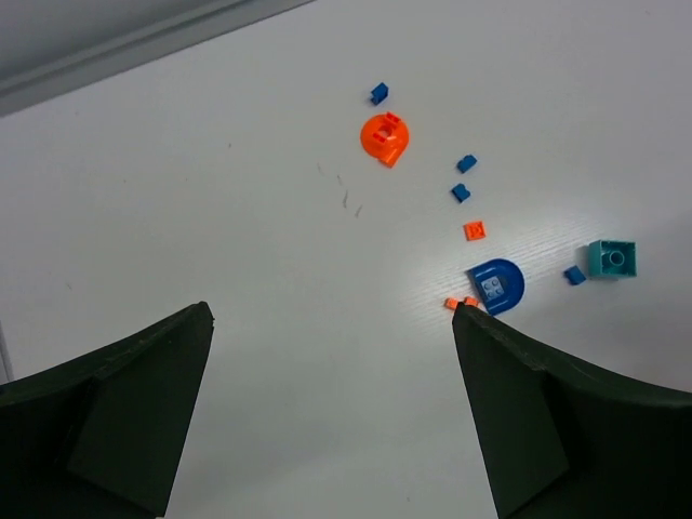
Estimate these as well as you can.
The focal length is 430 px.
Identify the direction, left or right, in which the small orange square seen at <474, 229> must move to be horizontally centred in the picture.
left

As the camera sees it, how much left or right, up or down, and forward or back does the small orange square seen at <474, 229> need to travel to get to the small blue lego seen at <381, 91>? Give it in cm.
8.7 to the left, 13.5 up and 1.1 forward

